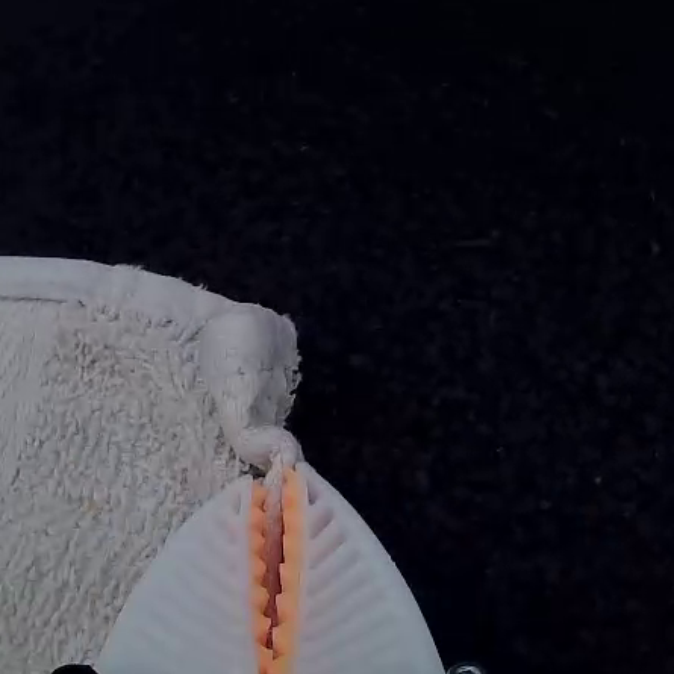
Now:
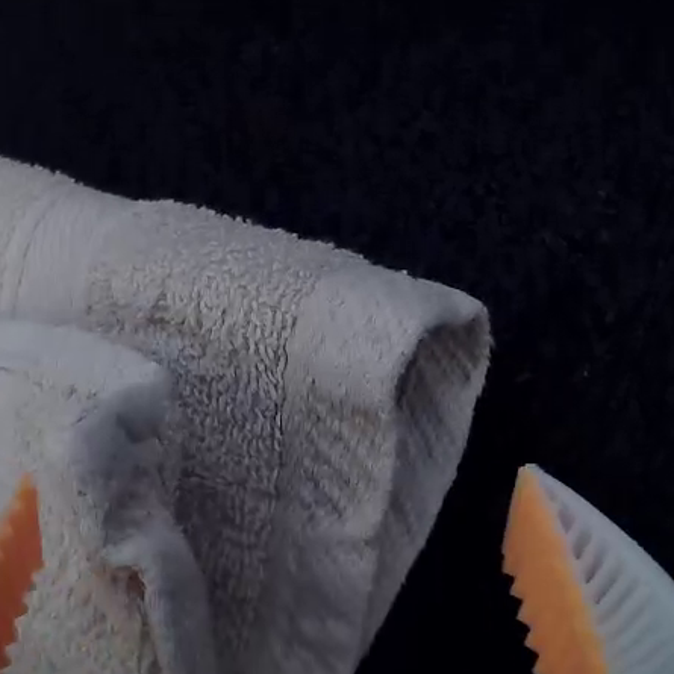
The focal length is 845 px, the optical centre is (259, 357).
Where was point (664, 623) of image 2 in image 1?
on the gripper
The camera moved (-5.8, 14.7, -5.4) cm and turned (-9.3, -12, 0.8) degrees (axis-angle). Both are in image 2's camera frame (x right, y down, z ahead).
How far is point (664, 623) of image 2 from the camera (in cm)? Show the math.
Same point in image 1: it moves with the camera, so can't triangulate
Depth by eye ≈ 8.7 cm
